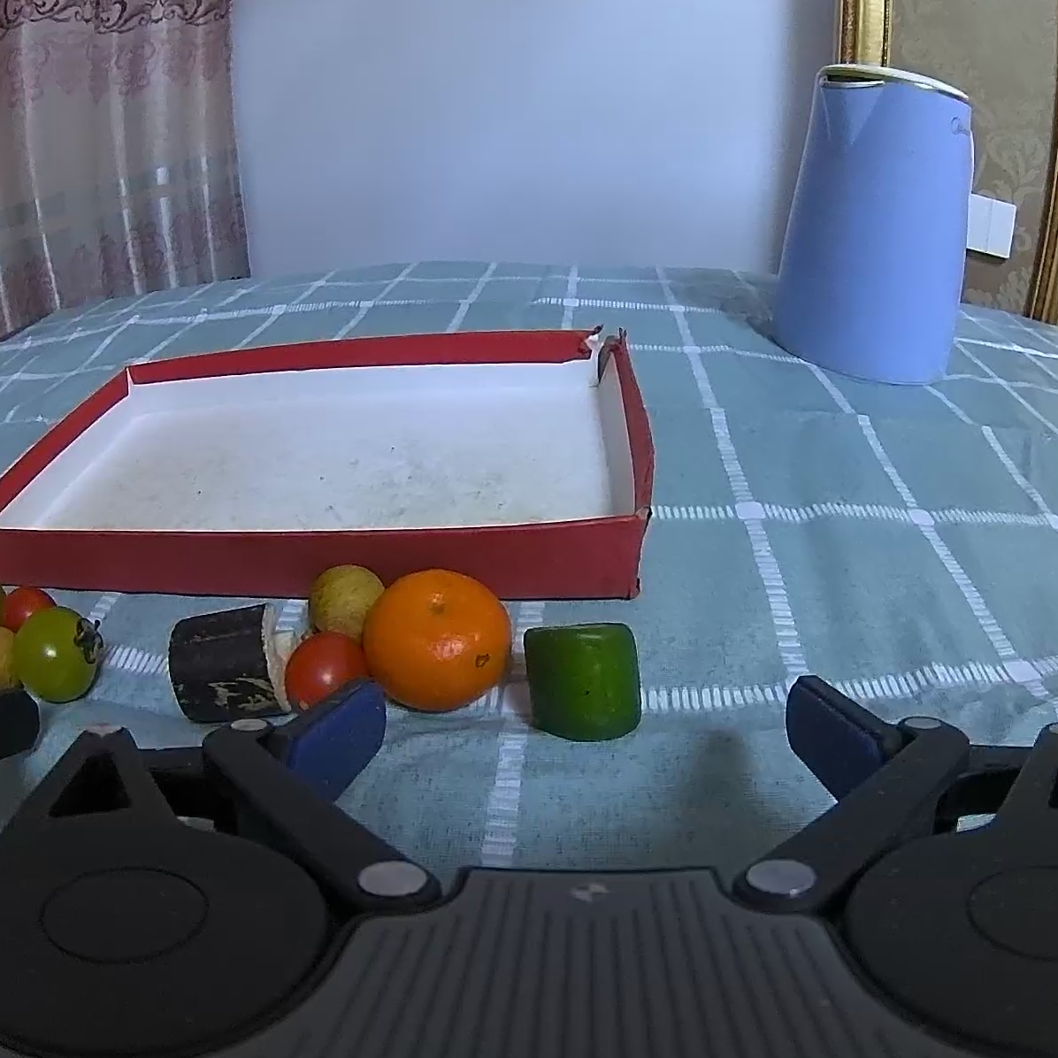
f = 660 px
Q1. Which side of the red tomato located at (323, 669) would I tap, right or left as seen in the image, to move it closer to the green chunk?
A1. Left

Q2. With pixel columns counted from the left edge, is the small yellow fruit located at (344, 590)'s column minus the centre column negative or positive?
A2. Negative

Q3. Suppose you tipped the photo onto its side so its top edge faced right. Which of the red tomato located at (323, 669) or the blue kettle would sit nearer the left edge?
A3. The red tomato

Q4. Pushing a blind up over this picture from the bottom, which disappears first: the blue kettle or the dark-skinned stub?
A4. The dark-skinned stub

Q5. With one ping from a sonar on the camera, would it pick up the echo off the red tomato located at (323, 669) before the one off the blue kettle?
A5. Yes

Q6. After turning the printed photo 360 degrees, which side of the blue kettle is the small yellow fruit located at (344, 590) on, left or right?
A6. Left

